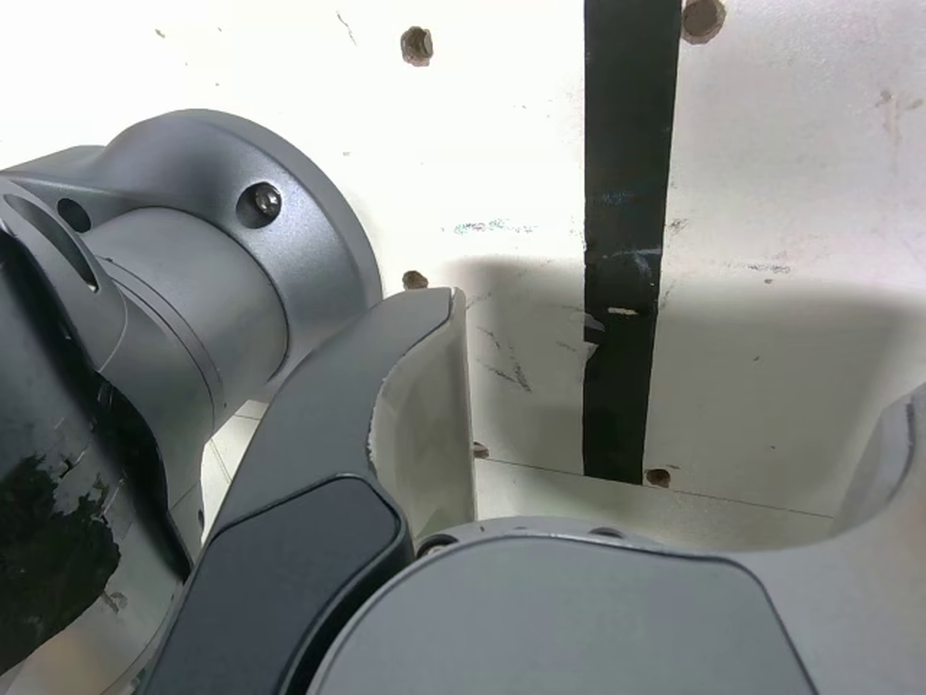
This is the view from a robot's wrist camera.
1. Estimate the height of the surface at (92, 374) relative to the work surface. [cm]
Its height is 8.3 centimetres.
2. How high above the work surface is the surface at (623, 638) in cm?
It's 11.6 centimetres up.
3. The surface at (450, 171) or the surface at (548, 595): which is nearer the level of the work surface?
It's the surface at (450, 171).
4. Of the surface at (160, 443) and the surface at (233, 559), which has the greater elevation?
It's the surface at (233, 559).
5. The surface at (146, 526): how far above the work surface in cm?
It's 8.7 centimetres up.
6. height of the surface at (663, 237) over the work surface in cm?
It's 0.0 centimetres up.
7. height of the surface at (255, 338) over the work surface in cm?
It's 3.8 centimetres up.
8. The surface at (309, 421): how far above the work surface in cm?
It's 9.4 centimetres up.
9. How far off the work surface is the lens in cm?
The camera is at 14.5 centimetres.
